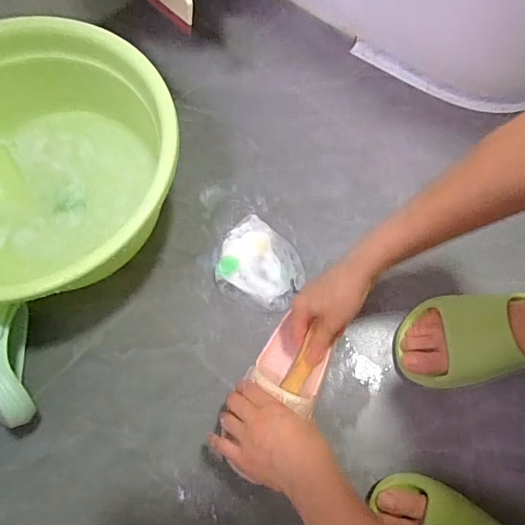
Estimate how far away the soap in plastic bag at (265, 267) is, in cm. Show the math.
Edges: (222, 240), (299, 291)
Actual size ≈ 12.4 cm
Size in the image = √((299 − 222)² + (291 − 240)²) = 92 px
Focal length ≈ 430 px
Depth = focal length × actual size ÷ size in the image = 430 × 12.4 ÷ 92 = 58.0 cm
